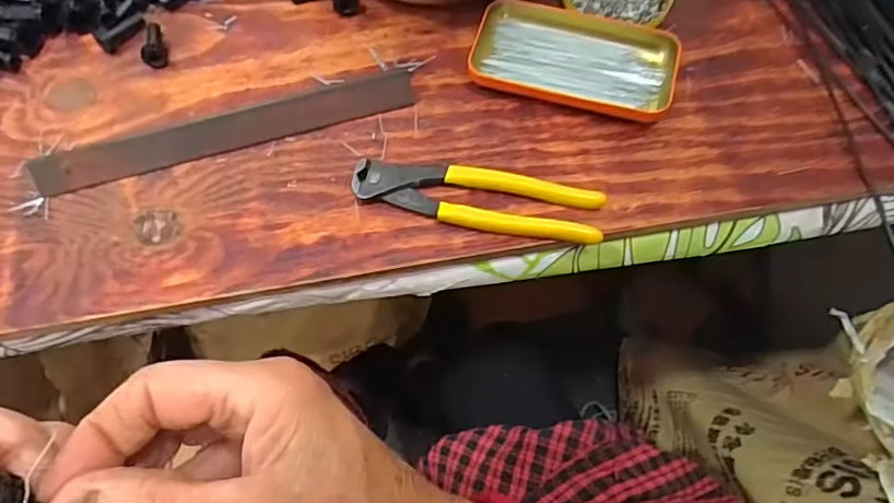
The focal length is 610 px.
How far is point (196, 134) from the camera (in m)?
0.43
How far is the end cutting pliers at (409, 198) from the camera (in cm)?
40.4
